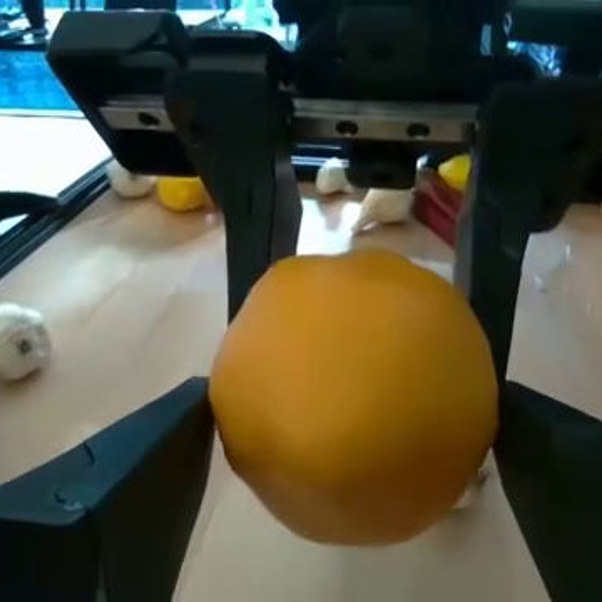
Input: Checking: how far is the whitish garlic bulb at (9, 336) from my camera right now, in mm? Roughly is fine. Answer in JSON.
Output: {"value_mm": 323}
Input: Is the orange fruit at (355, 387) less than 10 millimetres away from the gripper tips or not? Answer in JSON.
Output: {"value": false}
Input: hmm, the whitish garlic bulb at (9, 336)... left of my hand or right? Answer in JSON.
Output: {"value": "left"}
